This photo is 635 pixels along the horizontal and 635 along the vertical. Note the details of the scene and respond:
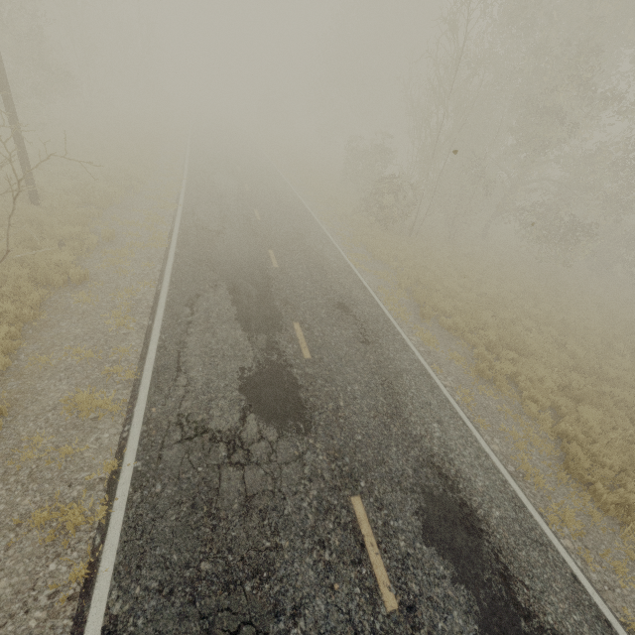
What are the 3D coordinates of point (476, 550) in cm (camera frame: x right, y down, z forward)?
(264, 386, 527)

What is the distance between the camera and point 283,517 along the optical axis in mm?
4969

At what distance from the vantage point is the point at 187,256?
11.2 metres

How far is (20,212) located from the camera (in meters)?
10.7

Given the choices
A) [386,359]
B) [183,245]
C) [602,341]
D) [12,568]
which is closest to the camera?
[12,568]

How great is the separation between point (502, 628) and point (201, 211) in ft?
53.3

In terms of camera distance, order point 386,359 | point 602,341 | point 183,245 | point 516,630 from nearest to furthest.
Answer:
point 516,630 < point 386,359 < point 183,245 < point 602,341

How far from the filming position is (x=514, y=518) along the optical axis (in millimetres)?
5953

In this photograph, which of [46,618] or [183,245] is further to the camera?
[183,245]

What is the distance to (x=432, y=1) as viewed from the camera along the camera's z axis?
107 feet

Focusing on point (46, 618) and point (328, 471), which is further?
point (328, 471)

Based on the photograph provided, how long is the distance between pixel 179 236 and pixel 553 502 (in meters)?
13.7

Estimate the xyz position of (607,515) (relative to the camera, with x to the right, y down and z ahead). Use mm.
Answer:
(6148, 4194, 6727)

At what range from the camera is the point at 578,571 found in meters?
5.48

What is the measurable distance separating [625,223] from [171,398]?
29480 mm

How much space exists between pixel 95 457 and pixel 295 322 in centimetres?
547

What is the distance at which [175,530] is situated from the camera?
4559mm

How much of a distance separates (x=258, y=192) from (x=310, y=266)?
9576mm

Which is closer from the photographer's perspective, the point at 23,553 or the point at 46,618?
the point at 46,618

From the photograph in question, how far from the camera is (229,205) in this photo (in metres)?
16.5

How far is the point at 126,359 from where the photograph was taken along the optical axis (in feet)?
23.2

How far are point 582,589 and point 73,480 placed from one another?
8406mm

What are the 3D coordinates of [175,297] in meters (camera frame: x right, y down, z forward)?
(-4.10, -0.59, 9.14)
